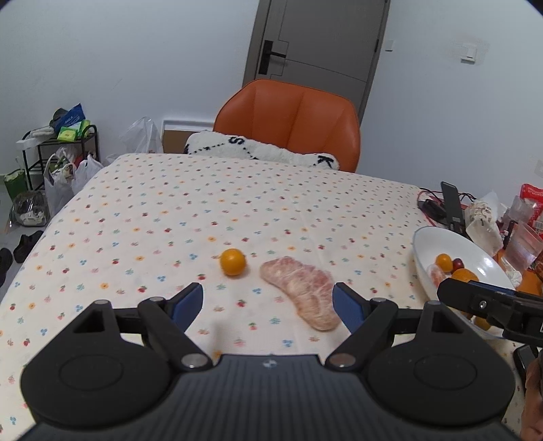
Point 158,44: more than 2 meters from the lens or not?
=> No.
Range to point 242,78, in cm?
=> 140.0
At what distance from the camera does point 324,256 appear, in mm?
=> 282
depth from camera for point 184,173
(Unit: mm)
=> 390
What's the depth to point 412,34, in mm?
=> 997
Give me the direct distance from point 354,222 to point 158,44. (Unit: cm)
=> 161.1
